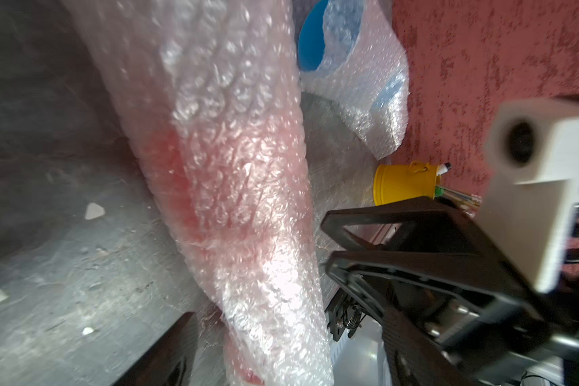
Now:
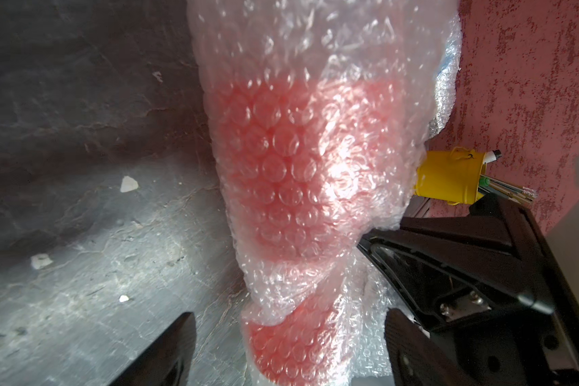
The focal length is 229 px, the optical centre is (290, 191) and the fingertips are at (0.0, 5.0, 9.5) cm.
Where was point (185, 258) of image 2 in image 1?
[154, 283]
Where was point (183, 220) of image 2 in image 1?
[152, 244]
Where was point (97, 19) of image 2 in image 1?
[62, 52]
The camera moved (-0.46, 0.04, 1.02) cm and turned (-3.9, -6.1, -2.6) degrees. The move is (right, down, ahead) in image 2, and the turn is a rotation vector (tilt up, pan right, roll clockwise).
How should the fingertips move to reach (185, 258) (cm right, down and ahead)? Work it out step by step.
Same point in image 1: (154, 283)
Lens distortion: small
With the camera's turn undone = (154, 283) rotated by (3.9, 6.1, 2.6) degrees = (184, 256)
Shift in y = 256 − 258 = -2 px, too small to triangulate
Depth by eye ≈ 15.6 cm
Right of the camera ≈ -7.2 cm
Down from the camera ≈ 4.2 cm
From the fingertips = (right, down, depth) − fingertips = (-7.2, 4.2, 15.6) − (0.0, 5.0, 9.5) = (-7.2, -0.8, 6.1) cm
Would the fingertips close on that exact spot? no
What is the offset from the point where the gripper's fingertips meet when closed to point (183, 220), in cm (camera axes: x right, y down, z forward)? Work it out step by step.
Same point in image 1: (152, 244)
Lens distortion: small
With the camera's turn undone = (152, 244) rotated by (3.9, 6.1, 2.6) degrees = (183, 220)
Shift in x = 183 − 183 = 0 px, too small to triangulate
Depth by eye ≈ 15.0 cm
Right of the camera = (x − centre x) × depth ÷ focal length = (183 − 290) × 15.0 ÷ 229 = -7.0 cm
Down from the camera = (y − centre y) × depth ÷ focal length = (220 − 191) × 15.0 ÷ 229 = 1.9 cm
From the fingertips = (right, down, depth) − fingertips = (-7.0, 1.9, 15.0) − (0.0, 5.0, 9.5) = (-7.0, -3.1, 5.5) cm
Would the fingertips close on that exact spot? no
